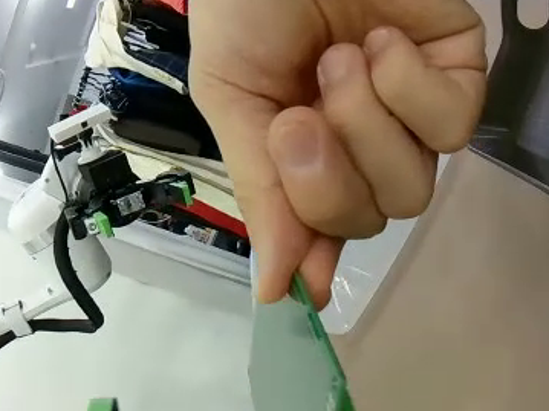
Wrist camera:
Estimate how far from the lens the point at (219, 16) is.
Estimated at 6.7 in.
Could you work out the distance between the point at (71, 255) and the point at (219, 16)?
They're about 23.9 in apart.
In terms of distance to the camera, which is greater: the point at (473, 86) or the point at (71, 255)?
Looks like the point at (71, 255).
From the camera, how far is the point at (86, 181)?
The camera is 24.9 in from the point at (86, 181).
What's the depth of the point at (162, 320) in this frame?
Close to 69.4 in.
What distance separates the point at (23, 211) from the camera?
Its depth is about 27.5 in.
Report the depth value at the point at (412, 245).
About 21.4 in from the camera.
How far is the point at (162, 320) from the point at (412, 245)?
Around 53.6 in, point to point.
